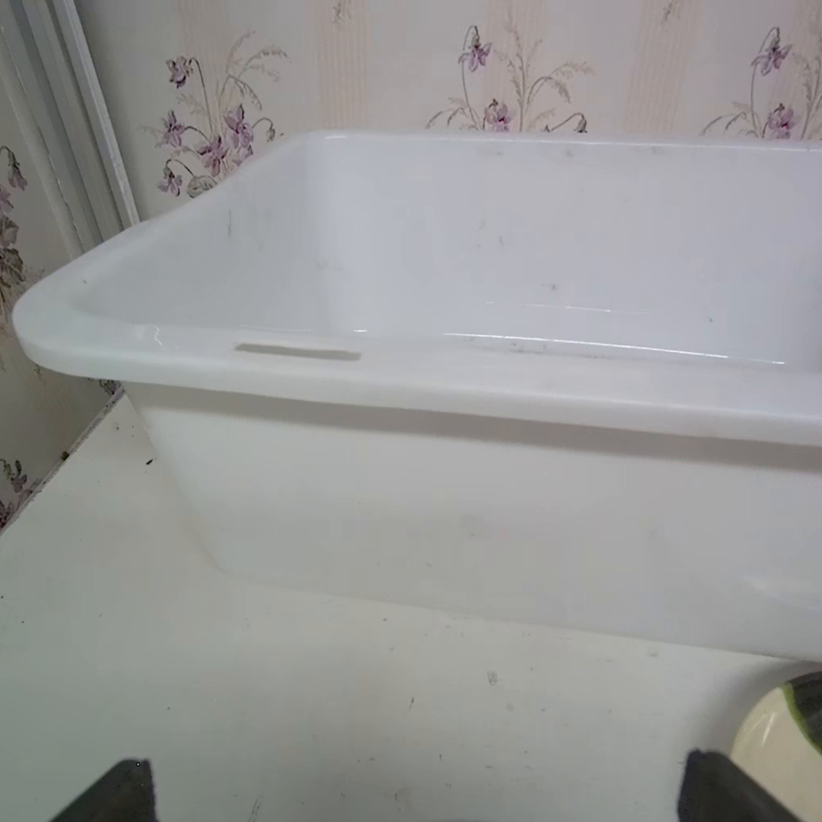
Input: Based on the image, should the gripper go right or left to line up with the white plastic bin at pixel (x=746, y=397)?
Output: right
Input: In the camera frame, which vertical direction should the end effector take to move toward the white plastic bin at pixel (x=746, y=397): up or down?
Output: up
